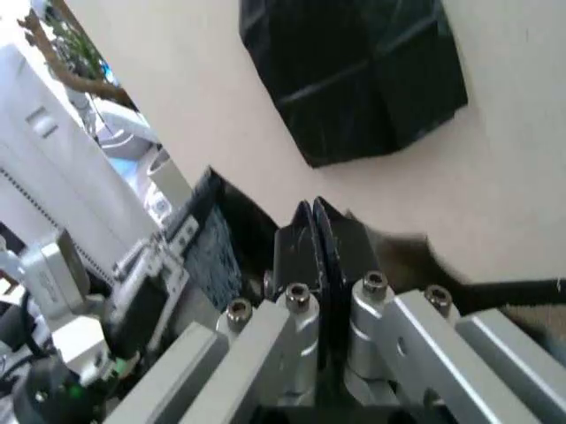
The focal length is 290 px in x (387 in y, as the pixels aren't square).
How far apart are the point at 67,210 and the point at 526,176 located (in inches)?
54.81

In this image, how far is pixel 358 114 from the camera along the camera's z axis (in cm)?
45.0

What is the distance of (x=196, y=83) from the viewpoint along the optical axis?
2.064ft

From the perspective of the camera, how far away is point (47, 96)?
108.3 cm

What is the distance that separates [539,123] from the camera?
16.23 inches

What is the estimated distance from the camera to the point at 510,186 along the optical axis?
1.570ft

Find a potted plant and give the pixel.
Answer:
(66, 66)

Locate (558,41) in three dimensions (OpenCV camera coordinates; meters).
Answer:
(0.358, -0.164, 0.360)

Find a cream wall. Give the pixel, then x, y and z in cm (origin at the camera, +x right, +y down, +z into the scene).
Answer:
(522, 204), at (42.2, -1.1, 48.6)

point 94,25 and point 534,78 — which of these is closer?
point 534,78

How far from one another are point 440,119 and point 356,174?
20.3 centimetres

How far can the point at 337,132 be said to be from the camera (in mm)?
493

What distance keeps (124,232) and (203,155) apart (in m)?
0.71

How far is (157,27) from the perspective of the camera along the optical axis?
1.927 ft

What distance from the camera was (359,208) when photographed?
64.0 cm

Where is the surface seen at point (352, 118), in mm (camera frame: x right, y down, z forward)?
(118, -115, 460)

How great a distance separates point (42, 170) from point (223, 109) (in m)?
0.87

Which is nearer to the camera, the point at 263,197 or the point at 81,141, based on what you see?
the point at 263,197

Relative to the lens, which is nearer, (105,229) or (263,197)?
(263,197)

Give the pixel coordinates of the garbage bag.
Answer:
(243, 234)
